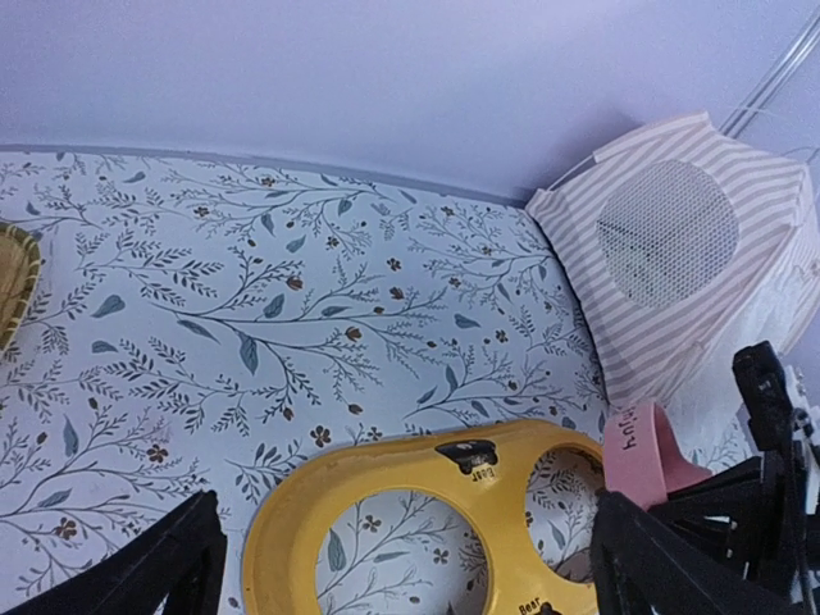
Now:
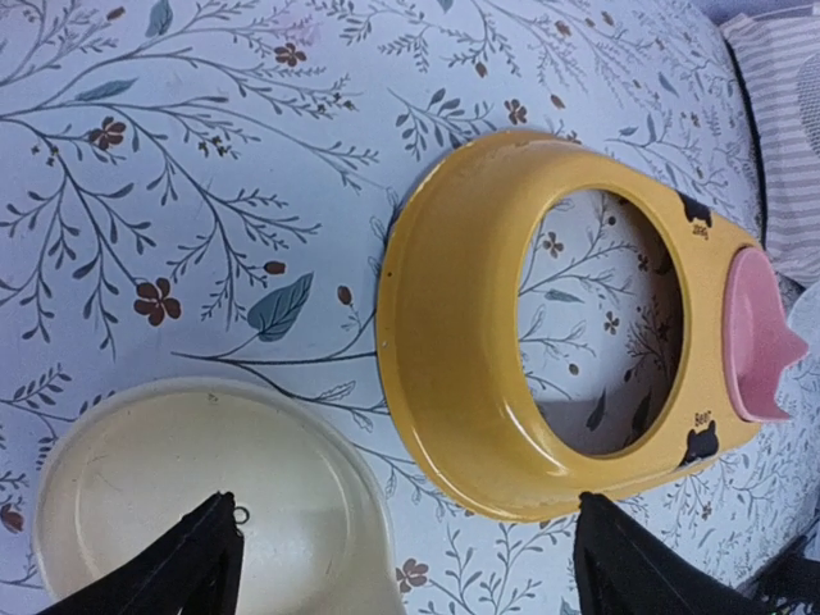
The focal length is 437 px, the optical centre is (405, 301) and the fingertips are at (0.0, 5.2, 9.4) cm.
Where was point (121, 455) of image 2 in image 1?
out of view
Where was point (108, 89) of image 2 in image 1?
[56, 498]
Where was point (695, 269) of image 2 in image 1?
[483, 512]
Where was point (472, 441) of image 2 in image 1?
out of view
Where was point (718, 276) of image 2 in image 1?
[513, 501]
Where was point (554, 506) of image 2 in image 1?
out of view
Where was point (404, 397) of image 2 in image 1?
out of view
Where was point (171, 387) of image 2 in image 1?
out of view
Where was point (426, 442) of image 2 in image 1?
out of view
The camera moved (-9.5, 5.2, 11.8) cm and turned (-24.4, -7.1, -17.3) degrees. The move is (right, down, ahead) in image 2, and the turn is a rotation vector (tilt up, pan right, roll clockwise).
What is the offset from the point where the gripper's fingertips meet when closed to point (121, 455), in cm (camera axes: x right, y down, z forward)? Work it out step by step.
In image 1: out of view, so can't triangulate
Depth by eye ≈ 13.1 cm
Right of the camera ≈ -10.5 cm
Down from the camera ≈ 5.7 cm
Offset = (right, down, depth) - fingertips = (-10.5, 5.7, 13.1) - (0.0, 5.2, 9.4) = (-10.5, 0.5, 3.7) cm
Between the fingers? no
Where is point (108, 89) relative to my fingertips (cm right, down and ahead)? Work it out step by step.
In image 1: (56, 498)
Lens distortion: too large to triangulate
Depth by eye ≈ 14.5 cm
Right of the camera ≈ -13.0 cm
Down from the camera ≈ -9.3 cm
Offset = (right, down, depth) - fingertips = (-13.0, -9.3, 14.5) - (0.0, 5.2, 9.4) = (-13.0, -14.5, 5.1) cm
Between the fingers? no
